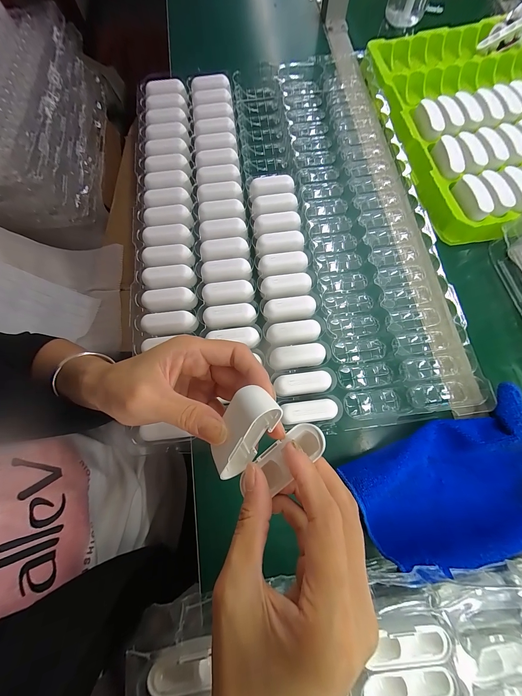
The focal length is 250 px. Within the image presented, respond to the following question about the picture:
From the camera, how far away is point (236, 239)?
0.318 m

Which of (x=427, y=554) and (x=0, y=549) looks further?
(x=427, y=554)

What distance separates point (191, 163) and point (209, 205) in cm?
9.2

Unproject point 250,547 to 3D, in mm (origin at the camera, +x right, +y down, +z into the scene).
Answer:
(-5, 107, 134)

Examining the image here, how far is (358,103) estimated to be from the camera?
1.311 ft

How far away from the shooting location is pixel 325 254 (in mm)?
337

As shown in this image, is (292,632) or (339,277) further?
(339,277)

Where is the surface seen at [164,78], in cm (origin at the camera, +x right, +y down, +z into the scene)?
(-15.9, -44.6, 39.8)

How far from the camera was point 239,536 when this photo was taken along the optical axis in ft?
0.455

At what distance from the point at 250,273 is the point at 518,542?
377mm

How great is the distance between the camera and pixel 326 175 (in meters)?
0.366

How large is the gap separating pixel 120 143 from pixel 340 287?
1338mm

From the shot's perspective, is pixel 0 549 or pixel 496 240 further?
pixel 496 240

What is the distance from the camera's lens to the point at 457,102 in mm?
361

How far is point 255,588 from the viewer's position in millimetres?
123

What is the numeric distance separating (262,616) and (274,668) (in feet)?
0.050

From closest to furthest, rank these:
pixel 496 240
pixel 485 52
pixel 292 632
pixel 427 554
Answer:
1. pixel 292 632
2. pixel 427 554
3. pixel 496 240
4. pixel 485 52

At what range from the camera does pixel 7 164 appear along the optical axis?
0.528 meters

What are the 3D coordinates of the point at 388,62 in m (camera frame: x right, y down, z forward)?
(0.228, -0.507, 0.422)

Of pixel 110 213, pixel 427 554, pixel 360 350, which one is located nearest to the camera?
pixel 427 554

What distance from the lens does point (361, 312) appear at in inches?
12.37

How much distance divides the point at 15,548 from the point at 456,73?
2.657 feet

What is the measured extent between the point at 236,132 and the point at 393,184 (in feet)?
0.819
